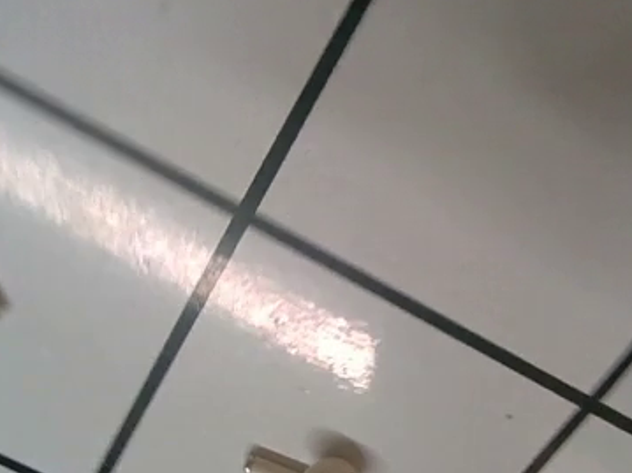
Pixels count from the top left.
**From the camera's viewpoint, is the point at (118, 343) closer in than the bench at pixel (576, 104)?
[A] Yes
[B] No**
[B] No

**Which is nearest the camera out of the point at (599, 2) and the point at (560, 407)?
[A] the point at (560, 407)
[B] the point at (599, 2)**
[B] the point at (599, 2)

**Could you estimate how far the point at (446, 141) is from the camera?
[A] 275 millimeters
[B] 47 millimeters
[C] 85 millimeters
[D] 153 millimeters**
[D] 153 millimeters

**Please tell me the depth of the point at (432, 171) as seen from the camera.
[A] 155 millimeters
[B] 342 millimeters**
[A] 155 millimeters

**What is the true 3D distance from the point at (599, 2) to the bench at pixel (576, 104)?
[A] 40 millimeters
[B] 21 millimeters**
[B] 21 millimeters

